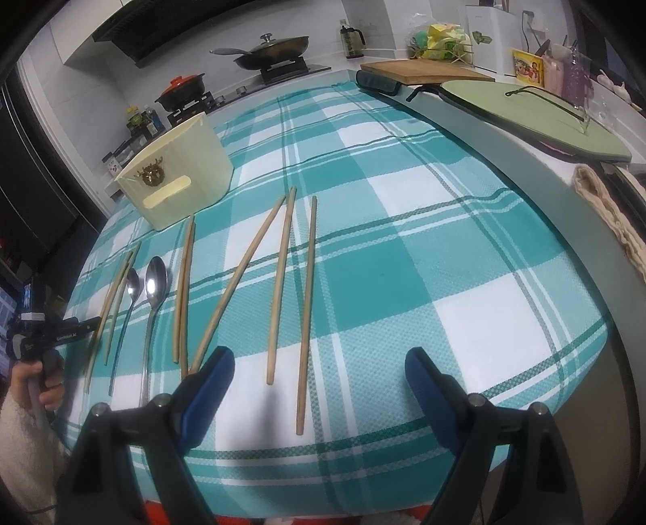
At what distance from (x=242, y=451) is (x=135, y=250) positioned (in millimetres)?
392

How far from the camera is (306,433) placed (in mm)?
138

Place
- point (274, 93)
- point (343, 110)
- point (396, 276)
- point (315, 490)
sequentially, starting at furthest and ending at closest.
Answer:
point (274, 93) > point (343, 110) > point (396, 276) > point (315, 490)

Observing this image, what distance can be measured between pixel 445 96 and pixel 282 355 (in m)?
0.38

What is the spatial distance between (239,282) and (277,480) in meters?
0.18

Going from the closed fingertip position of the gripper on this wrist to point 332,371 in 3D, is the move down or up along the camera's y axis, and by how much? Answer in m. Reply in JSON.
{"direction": "down", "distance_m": 0.026}

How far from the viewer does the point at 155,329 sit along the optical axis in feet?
0.75

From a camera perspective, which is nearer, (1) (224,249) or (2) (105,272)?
(1) (224,249)

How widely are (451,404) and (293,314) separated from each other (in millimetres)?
145

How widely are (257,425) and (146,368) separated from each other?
14.7 cm

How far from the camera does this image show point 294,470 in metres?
0.12

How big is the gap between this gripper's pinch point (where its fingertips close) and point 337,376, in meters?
0.04

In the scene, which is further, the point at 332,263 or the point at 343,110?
the point at 343,110

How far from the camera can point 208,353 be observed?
196 millimetres

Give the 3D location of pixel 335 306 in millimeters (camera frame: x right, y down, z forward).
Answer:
(13, 21, 190)

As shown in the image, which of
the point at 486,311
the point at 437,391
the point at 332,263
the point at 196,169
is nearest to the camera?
the point at 437,391

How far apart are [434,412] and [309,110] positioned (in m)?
0.63

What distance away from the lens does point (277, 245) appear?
249mm

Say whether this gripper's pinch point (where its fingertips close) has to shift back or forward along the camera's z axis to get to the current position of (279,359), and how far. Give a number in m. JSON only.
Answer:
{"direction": "forward", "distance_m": 0.046}

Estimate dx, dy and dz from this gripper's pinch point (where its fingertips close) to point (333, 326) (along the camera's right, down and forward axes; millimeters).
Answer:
(10, -2, 51)

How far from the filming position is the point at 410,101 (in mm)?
308

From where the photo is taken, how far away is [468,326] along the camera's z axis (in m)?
0.15

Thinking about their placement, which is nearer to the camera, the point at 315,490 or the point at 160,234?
the point at 315,490

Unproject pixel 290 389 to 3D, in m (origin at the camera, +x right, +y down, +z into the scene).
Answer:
(-0.019, 0.076, 0.160)

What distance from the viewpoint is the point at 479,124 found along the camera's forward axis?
0.672 ft

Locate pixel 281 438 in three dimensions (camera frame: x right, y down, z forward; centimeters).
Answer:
(-2.4, 10.5, 13.9)

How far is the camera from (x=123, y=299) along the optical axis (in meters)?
0.28
